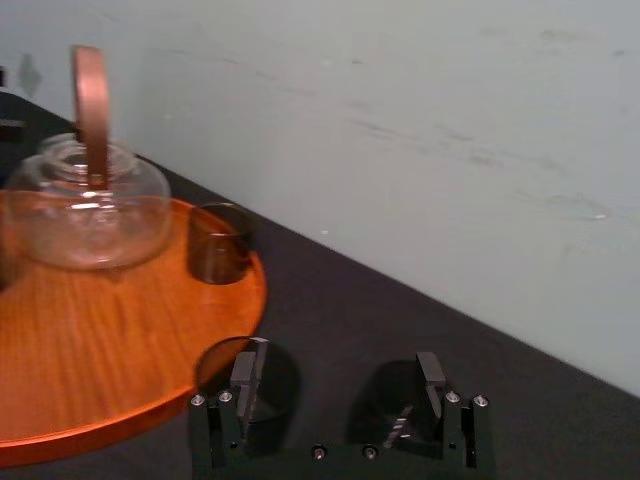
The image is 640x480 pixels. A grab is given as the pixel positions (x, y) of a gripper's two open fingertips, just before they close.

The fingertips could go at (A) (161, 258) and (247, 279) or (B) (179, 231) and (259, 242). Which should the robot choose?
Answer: B

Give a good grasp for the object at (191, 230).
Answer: [[175, 238], [261, 248]]

